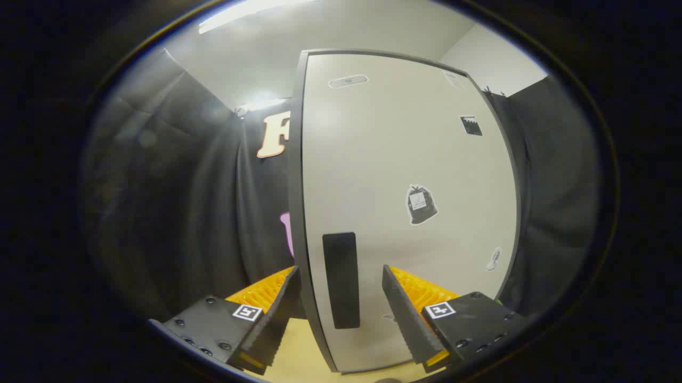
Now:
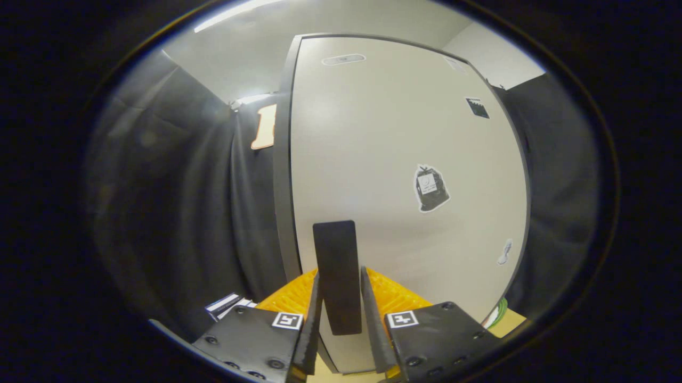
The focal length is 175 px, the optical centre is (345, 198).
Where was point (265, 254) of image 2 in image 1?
[269, 258]
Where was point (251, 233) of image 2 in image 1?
[256, 238]
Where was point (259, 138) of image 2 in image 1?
[265, 147]
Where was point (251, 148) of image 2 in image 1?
[257, 156]
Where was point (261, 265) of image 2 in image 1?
[265, 269]
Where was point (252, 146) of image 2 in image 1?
[258, 154]
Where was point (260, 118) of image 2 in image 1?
[266, 126]
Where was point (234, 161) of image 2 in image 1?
[240, 168]
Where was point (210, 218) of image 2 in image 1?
[216, 222]
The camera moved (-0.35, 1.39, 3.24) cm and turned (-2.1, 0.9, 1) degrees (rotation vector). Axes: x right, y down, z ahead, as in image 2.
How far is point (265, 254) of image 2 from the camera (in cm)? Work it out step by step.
In image 1: (269, 258)
Lens distortion: too large to triangulate
Estimated depth: about 69.7 cm
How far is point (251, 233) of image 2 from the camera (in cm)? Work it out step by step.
In image 1: (256, 238)
Lens distortion: too large to triangulate
Estimated depth: about 70.5 cm
